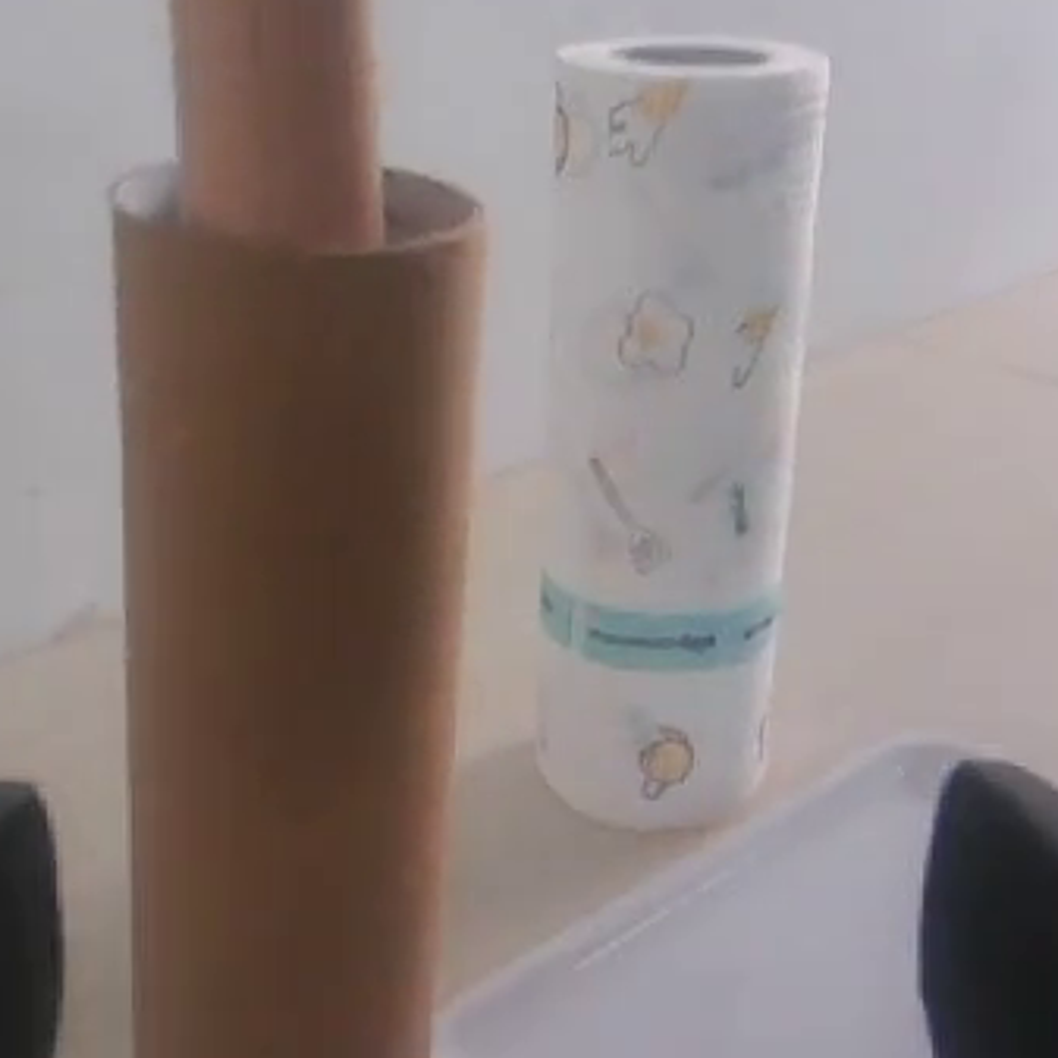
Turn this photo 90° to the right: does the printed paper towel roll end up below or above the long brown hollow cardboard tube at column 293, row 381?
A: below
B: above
A
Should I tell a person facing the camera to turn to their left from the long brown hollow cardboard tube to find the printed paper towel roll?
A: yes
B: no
A
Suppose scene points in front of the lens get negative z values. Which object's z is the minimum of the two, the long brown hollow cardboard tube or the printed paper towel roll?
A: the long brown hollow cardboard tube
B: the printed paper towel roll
B
